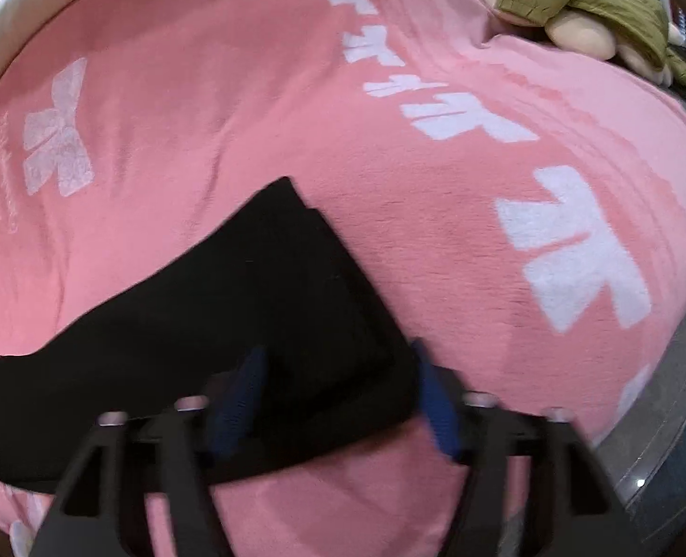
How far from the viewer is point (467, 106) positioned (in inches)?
8.05

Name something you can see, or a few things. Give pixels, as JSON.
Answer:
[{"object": "olive jacket", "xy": [585, 1]}]

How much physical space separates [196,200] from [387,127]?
17.5 centimetres

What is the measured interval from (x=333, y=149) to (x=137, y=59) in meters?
0.448

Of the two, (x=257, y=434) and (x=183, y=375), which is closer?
(x=257, y=434)

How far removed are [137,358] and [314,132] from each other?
22.5 cm

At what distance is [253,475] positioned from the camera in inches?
3.74

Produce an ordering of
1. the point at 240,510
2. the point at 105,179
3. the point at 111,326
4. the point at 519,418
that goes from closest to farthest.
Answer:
the point at 519,418 < the point at 240,510 < the point at 111,326 < the point at 105,179

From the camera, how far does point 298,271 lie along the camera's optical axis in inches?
5.42

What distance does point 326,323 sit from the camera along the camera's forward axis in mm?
120

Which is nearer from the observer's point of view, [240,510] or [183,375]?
[240,510]

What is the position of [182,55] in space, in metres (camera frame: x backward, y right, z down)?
(-0.308, -0.257, -0.358)

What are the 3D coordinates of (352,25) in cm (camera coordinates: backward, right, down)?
(-34.4, 1.9, -42.0)

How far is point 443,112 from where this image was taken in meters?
0.205

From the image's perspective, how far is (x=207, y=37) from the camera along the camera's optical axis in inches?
12.09

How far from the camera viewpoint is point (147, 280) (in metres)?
0.179

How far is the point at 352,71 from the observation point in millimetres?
332

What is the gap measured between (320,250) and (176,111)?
1.234 feet
